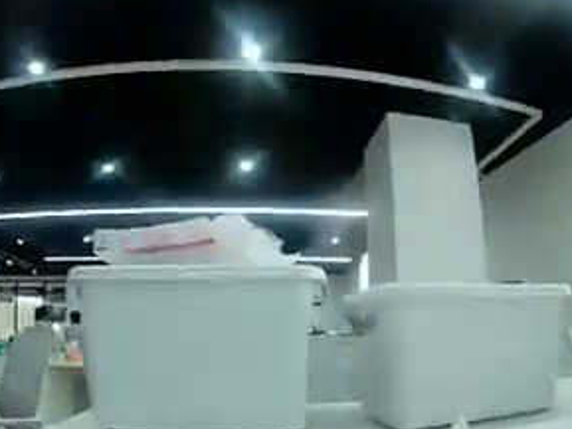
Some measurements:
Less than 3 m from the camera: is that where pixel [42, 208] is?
No.
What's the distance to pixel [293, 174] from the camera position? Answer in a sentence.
Seen from the camera, pixel [293, 174] lies at a depth of 4.81 m.
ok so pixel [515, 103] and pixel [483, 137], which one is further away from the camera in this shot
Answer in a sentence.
When pixel [515, 103] and pixel [483, 137] are compared by camera distance, the farther is pixel [483, 137].
